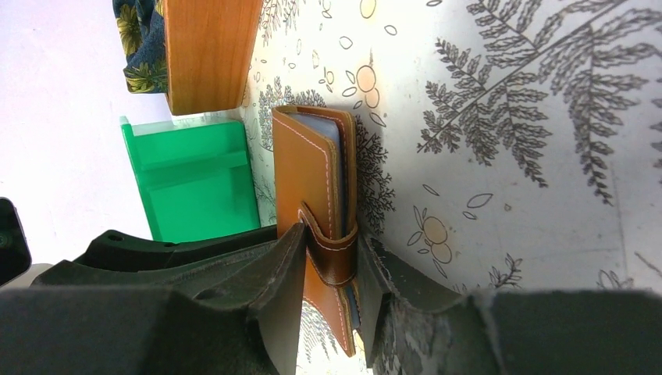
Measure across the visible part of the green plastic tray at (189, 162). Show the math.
Actual size ≈ 7.5 cm
Edges: (136, 182), (249, 164)
Size in the image = √((249 - 136)² + (182 - 164)²) = 114 px
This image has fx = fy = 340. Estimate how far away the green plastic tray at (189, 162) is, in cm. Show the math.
Distance from the camera = focal length · actual size / size in the image = 340 · 7.5 / 114 = 22.4 cm
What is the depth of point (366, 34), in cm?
11.8
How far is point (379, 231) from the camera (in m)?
0.14
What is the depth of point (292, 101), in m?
0.18
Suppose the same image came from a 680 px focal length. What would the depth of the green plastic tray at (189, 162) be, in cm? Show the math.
Distance from the camera = focal length · actual size / size in the image = 680 · 7.5 / 114 = 44.7 cm
